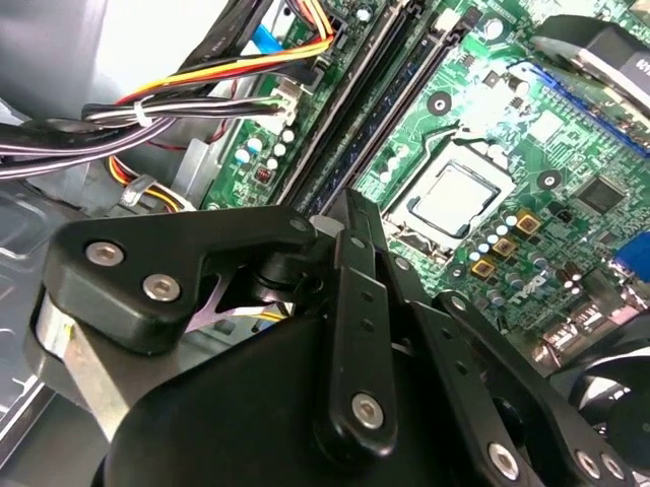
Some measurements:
- Report the depth value at point (135,102). Tell me briefly.
- Somewhere near 15.5 centimeters.
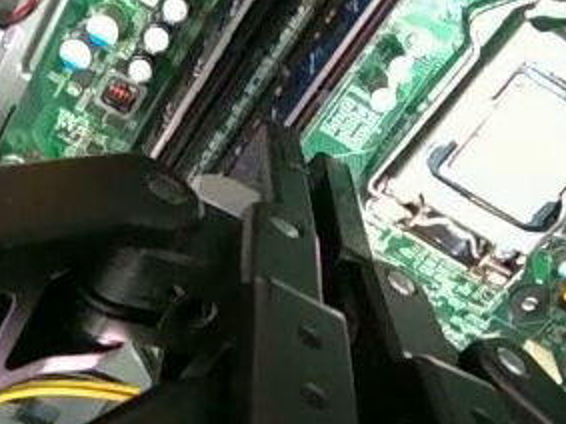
- Report the depth value at point (211,273). Tell me briefly.
- Somewhere near 11.3 centimeters.
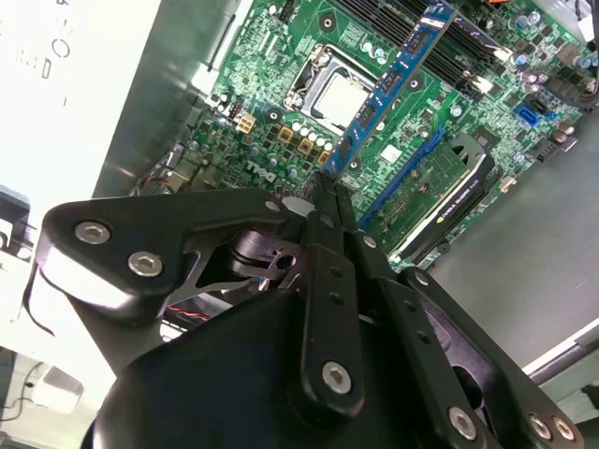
- Report the depth value at point (232,48). Tell me briefly.
- Somewhere near 26.3 centimeters.
